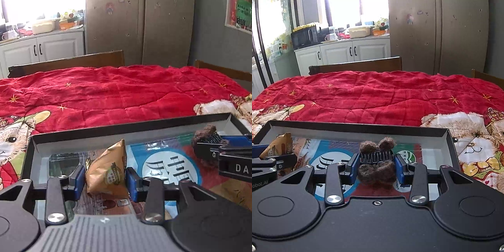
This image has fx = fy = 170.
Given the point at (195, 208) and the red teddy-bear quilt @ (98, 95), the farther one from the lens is the red teddy-bear quilt @ (98, 95).
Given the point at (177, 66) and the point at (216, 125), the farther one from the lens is the point at (177, 66).
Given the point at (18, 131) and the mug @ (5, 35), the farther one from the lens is the mug @ (5, 35).
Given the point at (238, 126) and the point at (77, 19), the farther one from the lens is the point at (77, 19).
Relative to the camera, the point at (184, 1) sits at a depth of 105 centimeters.
